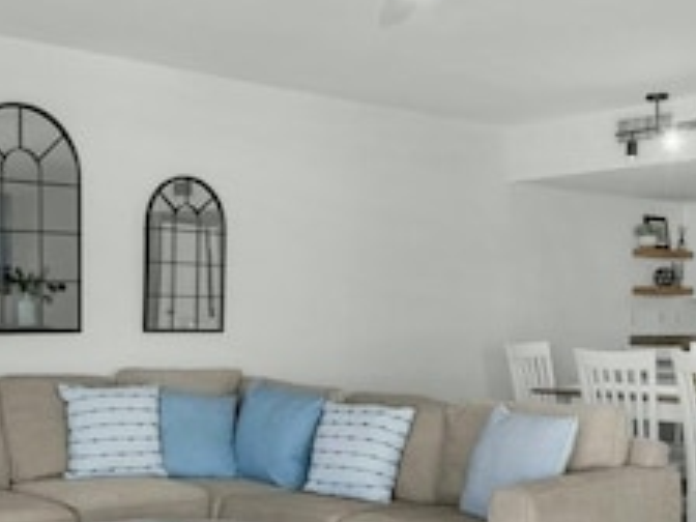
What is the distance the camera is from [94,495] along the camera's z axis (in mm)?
4268

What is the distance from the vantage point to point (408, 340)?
266 inches

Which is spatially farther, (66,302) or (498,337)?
(498,337)

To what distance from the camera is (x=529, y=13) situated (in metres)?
4.67

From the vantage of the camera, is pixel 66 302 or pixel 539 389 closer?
pixel 66 302

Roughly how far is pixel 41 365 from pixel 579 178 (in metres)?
3.78

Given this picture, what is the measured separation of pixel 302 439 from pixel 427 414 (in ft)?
1.81

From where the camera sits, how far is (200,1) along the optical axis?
14.7 ft

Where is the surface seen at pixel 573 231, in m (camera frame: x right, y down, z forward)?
(1.60, -0.21, 7.92)

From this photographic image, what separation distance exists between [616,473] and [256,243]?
2.70m

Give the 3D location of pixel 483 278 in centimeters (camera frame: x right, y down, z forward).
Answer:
(88, 12, 725)

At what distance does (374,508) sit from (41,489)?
1354mm

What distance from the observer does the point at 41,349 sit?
16.7 feet

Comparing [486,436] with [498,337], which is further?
[498,337]

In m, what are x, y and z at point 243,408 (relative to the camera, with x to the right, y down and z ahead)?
(-0.48, 0.68, 4.99)

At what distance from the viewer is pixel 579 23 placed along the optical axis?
480 centimetres

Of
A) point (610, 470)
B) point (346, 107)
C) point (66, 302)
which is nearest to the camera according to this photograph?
point (610, 470)

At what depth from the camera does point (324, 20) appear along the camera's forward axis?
15.6 ft

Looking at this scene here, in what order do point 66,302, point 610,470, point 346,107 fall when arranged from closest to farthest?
point 610,470 → point 66,302 → point 346,107

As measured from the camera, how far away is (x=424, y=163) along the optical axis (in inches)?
271

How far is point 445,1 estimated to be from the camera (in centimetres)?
451

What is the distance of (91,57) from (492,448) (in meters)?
2.79

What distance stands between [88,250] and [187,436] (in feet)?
3.64
